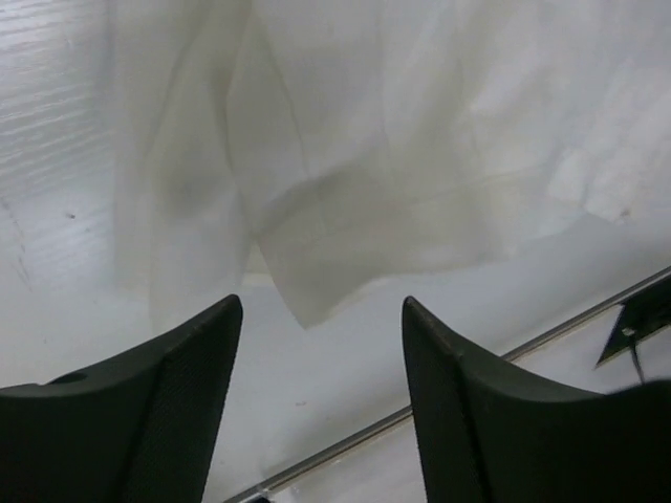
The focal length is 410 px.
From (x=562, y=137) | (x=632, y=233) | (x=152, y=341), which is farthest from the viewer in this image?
(x=632, y=233)

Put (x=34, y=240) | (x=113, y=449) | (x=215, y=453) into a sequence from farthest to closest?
(x=215, y=453), (x=34, y=240), (x=113, y=449)

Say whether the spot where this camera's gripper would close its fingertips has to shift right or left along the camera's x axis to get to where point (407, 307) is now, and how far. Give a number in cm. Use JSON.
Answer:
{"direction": "right", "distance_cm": 2.9}

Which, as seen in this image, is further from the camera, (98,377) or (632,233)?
(632,233)

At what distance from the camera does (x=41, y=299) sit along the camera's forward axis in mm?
188

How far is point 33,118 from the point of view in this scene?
0.149 m

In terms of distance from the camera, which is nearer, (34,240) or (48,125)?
(48,125)

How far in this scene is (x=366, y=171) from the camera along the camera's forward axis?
219mm

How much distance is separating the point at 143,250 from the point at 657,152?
370mm

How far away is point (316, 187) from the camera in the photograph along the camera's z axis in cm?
21.3

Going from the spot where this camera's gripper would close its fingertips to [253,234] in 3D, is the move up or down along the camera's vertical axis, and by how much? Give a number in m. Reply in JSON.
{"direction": "up", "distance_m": 0.028}

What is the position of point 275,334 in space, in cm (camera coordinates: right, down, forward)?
(-3.8, 5.0, 26.2)

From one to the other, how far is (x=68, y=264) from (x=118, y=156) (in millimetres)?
57

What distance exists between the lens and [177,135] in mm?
172

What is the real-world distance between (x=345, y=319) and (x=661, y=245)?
347 millimetres

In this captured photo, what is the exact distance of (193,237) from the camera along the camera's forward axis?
202mm

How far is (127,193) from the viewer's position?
0.177m

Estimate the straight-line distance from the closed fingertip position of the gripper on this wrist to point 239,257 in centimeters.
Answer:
8.4

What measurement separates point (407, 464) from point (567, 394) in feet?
1.430

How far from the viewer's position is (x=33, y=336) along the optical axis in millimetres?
197

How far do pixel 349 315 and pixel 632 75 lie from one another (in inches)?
9.33

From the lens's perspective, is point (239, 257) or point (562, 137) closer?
point (239, 257)

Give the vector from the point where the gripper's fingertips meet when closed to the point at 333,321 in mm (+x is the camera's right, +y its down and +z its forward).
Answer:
(5, 27, 127)

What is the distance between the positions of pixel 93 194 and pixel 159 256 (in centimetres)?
4.1

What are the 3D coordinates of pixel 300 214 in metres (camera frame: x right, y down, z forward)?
(-0.019, -0.022, 0.219)

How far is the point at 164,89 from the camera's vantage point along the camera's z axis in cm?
16.1

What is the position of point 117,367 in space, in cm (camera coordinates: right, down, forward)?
(-4.4, 2.2, 8.2)
